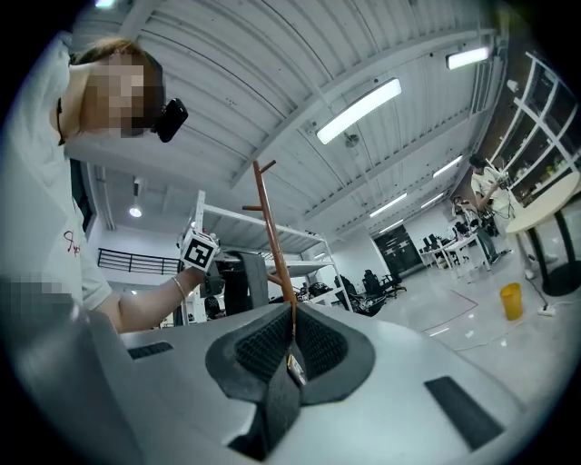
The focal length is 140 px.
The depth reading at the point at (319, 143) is 5.8 ft.
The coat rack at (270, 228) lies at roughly 1.3 ft from the camera.
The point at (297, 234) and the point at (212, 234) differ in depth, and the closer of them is the point at (212, 234).
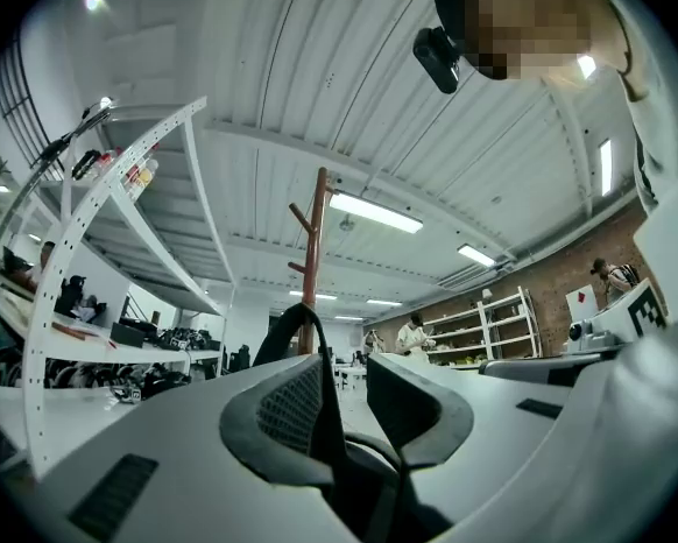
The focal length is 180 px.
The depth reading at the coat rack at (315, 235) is 1.5 ft.
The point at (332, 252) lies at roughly 10.8 ft from the camera.
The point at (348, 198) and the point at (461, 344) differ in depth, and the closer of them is the point at (348, 198).
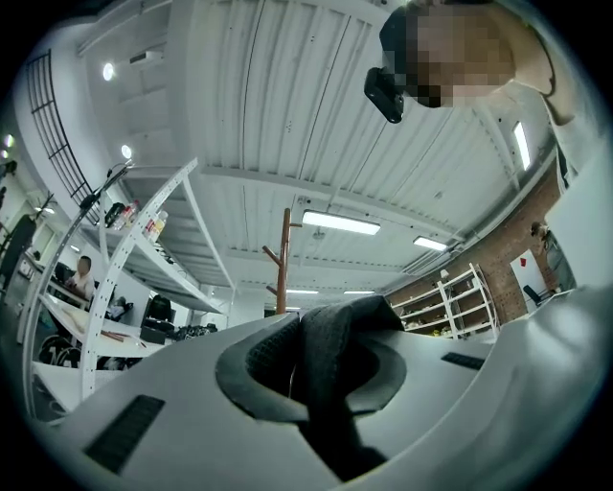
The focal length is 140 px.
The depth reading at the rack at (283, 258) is 1.7 ft.
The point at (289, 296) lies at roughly 16.6 ft from the camera.
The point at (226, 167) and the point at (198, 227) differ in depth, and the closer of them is the point at (198, 227).
